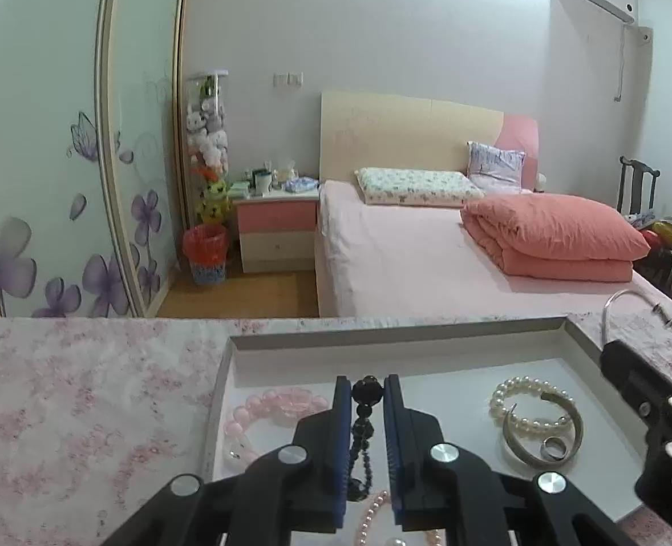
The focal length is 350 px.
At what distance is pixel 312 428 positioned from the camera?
86mm

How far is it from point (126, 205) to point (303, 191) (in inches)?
36.59

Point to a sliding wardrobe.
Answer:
[55,158]

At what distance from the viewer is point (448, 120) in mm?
1957

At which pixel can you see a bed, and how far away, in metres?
(426, 249), 1.277 metres

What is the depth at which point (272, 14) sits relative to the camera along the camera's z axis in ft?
5.416

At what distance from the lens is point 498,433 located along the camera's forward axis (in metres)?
0.216

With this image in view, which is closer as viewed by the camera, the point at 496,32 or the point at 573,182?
the point at 496,32

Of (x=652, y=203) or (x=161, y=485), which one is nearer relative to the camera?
(x=161, y=485)

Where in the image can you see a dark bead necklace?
[363, 432]

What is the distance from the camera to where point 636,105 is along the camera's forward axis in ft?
6.294

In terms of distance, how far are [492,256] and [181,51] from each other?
205.4 centimetres

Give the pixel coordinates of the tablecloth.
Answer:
(55, 432)

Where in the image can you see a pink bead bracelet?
(272,409)

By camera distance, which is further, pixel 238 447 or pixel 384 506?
pixel 238 447

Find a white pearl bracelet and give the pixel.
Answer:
(531, 403)

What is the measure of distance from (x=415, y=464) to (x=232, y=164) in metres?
2.202

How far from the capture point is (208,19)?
1.609 meters

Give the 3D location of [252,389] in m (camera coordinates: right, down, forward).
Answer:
(-0.065, 0.088, 0.253)

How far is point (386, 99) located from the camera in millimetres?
1896

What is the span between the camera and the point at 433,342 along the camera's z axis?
11.36 inches

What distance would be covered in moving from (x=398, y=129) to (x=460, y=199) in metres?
0.609

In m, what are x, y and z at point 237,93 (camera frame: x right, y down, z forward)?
(-0.609, -1.082, 1.855)
